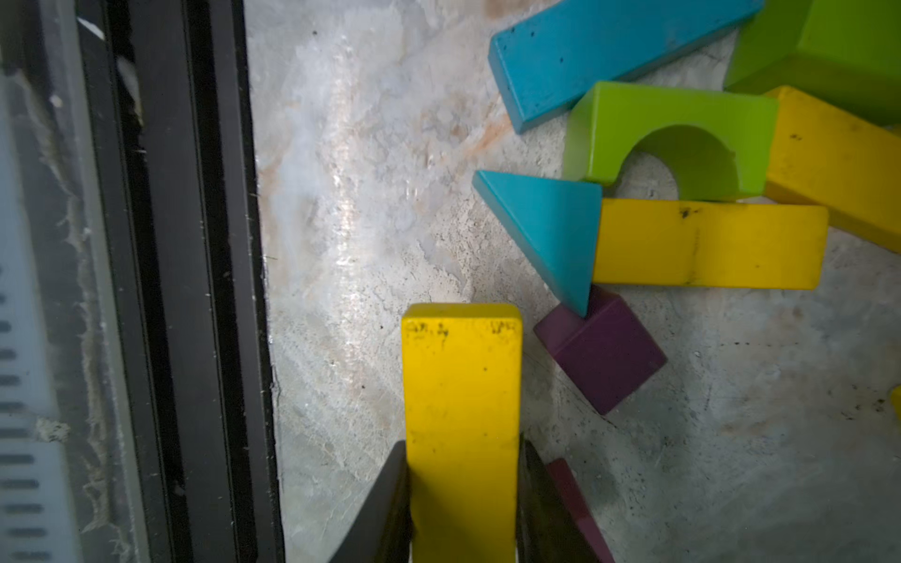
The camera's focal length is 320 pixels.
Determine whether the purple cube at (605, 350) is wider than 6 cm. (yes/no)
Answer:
No
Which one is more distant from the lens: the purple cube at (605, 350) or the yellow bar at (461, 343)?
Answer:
The purple cube
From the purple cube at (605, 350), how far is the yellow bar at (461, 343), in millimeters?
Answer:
59 mm
